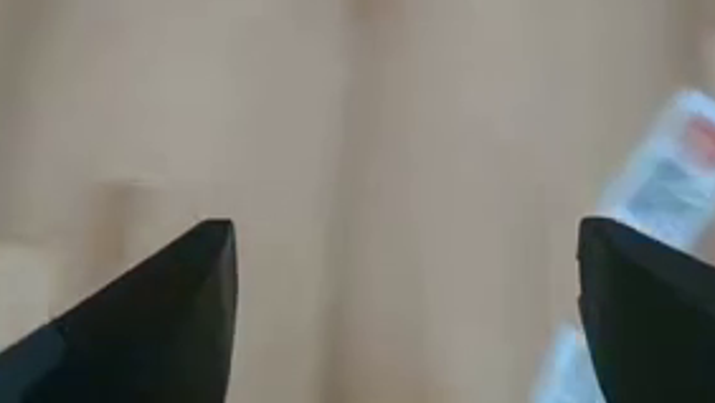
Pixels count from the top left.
The camera sees the spot at pixel (8, 323) at a depth of 27.8 centimeters.
The distance between the camera and the spot at pixel (272, 95) comes out to 29.9 centimeters.
From where the picture was taken, the spot at pixel (384, 36) is about 30.6 centimeters away.
